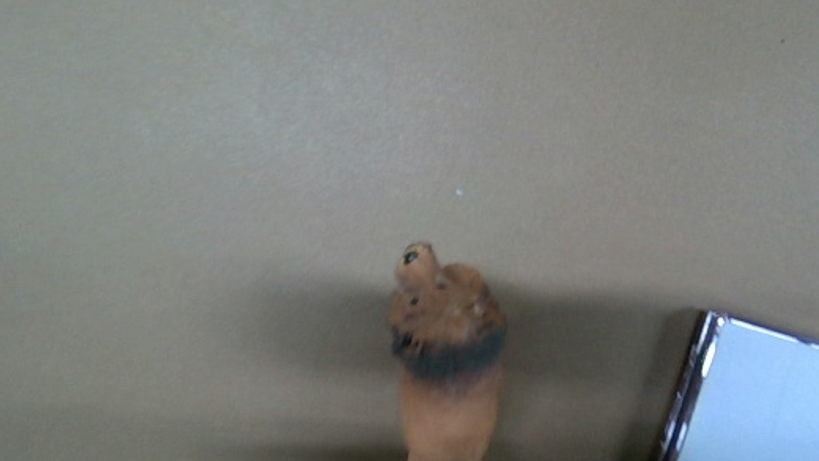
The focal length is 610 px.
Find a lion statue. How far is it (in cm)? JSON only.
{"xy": [444, 411], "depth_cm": 16.9}
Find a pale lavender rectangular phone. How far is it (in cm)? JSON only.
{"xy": [772, 444], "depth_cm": 22.9}
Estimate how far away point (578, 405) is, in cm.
23.0
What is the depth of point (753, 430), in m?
0.228
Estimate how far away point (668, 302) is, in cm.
22.9
